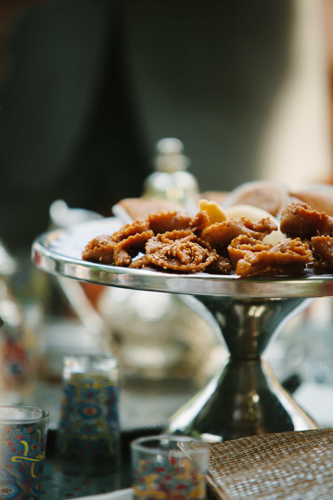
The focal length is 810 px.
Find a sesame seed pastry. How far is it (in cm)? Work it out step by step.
Position in the image: (276, 260)
Edges: (235, 269), (310, 252)
Size in pixels = sqrt((310 - 235)**2 + (269 - 252)**2) = 77 px
True size ~ 5.1 cm
Depth = focal length * true size / size in pixels = 810 * 5.1 / 77 = 53.6 cm
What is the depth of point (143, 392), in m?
0.930
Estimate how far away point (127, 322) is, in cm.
94.1
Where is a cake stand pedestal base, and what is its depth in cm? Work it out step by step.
Position in the image: (244, 375)
Edges: (229, 438), (262, 298)
Size in pixels = sqrt((262 - 229)**2 + (438 - 298)**2) = 144 px
True size ~ 11.7 cm
Depth = focal length * true size / size in pixels = 810 * 11.7 / 144 = 65.8 cm
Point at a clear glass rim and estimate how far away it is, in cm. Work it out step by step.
Position in the image: (166, 452)
Edges: (131, 444), (208, 445)
Size in pixels = sqrt((208 - 131)**2 + (445 - 444)**2) = 77 px
True size ~ 4.9 cm
Depth = focal length * true size / size in pixels = 810 * 4.9 / 77 = 51.5 cm
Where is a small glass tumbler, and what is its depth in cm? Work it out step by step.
Position in the image: (90, 416)
Edges: (88, 474), (91, 355)
Size in pixels = sqrt((91 - 88)**2 + (474 - 355)**2) = 119 px
True size ~ 10.2 cm
Depth = focal length * true size / size in pixels = 810 * 10.2 / 119 = 69.4 cm
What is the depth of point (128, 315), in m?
0.940
